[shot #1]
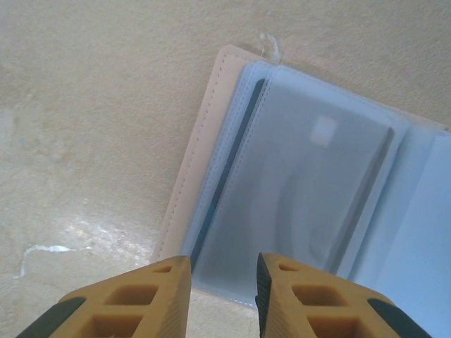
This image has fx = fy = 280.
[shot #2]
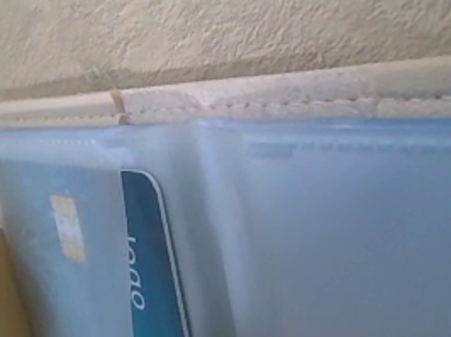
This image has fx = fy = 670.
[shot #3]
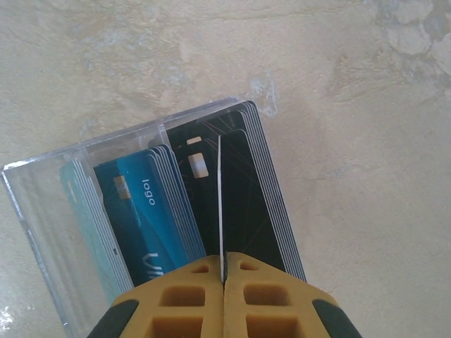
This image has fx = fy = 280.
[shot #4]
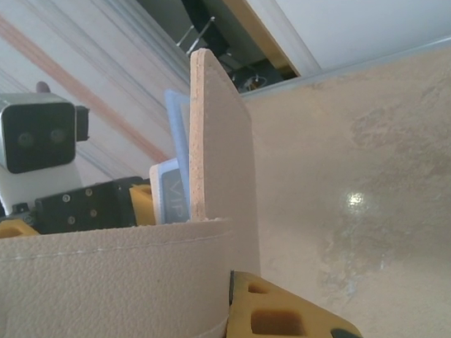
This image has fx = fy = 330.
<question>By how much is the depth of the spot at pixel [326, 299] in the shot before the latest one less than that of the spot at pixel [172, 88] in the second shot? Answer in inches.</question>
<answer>1.1in</answer>
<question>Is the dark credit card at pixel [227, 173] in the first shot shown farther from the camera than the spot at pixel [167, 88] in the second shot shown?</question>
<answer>yes</answer>
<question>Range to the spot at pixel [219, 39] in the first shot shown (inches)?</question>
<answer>4.7in</answer>
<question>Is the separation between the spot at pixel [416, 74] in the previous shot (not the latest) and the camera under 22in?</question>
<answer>yes</answer>
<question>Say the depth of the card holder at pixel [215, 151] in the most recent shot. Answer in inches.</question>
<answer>4.1in</answer>
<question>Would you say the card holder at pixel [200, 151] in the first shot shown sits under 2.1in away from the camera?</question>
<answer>no</answer>
